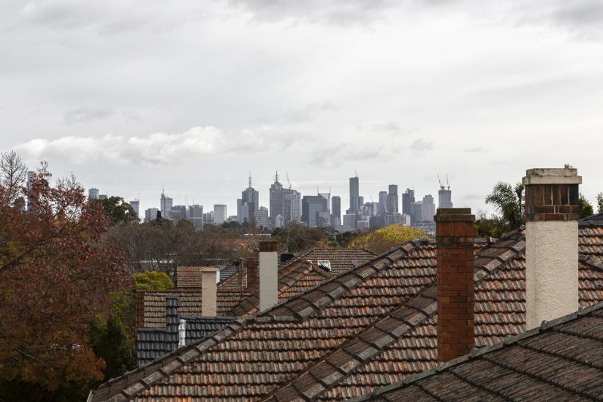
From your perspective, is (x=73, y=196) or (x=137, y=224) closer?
(x=73, y=196)

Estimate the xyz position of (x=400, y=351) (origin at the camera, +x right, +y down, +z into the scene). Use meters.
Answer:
(1.24, 1.90, 9.23)

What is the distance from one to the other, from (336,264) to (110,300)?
10.8 m

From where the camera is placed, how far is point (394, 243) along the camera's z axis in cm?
7475

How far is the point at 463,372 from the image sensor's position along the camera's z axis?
5.60 meters

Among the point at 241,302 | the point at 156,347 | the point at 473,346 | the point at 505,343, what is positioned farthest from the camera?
the point at 241,302

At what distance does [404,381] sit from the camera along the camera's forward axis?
602 cm

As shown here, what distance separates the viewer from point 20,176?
25516 mm

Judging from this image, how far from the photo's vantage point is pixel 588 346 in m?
5.00

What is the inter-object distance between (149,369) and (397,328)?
4098 millimetres

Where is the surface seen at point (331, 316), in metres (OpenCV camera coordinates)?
(0.45, 1.72, 10.91)

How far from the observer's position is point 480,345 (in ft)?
28.9

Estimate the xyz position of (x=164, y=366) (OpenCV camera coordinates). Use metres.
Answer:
(-1.96, 2.38, 10.51)

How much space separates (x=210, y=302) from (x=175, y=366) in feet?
31.1

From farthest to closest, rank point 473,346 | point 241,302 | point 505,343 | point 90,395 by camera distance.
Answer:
point 241,302
point 90,395
point 473,346
point 505,343

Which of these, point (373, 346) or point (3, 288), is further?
point (3, 288)

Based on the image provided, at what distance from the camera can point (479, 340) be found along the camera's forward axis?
896 cm

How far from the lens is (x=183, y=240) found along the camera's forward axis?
76375 millimetres

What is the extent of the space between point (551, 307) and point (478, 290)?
280cm

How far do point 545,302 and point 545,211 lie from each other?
0.89 metres

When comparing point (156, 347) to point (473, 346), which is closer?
point (473, 346)

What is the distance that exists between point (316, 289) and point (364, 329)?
183 centimetres

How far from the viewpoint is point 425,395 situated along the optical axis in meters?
5.52
